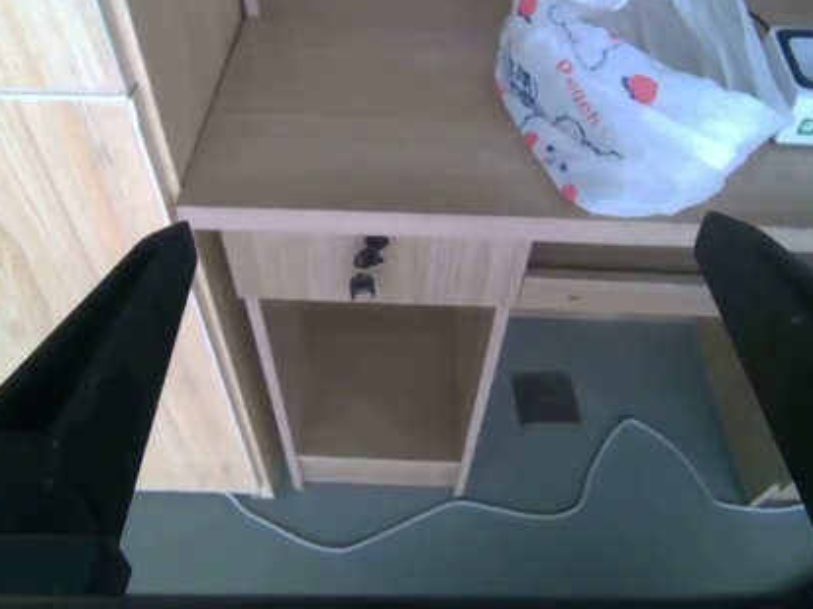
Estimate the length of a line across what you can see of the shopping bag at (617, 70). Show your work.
Actual size ≈ 23.0 cm
Edges: (515, 121), (744, 8)
Size in the image = sqrt((744 - 515)^2 + (121 - 8)^2) = 255 px
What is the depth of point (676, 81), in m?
0.476
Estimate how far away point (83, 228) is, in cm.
54.4
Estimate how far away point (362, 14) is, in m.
0.708
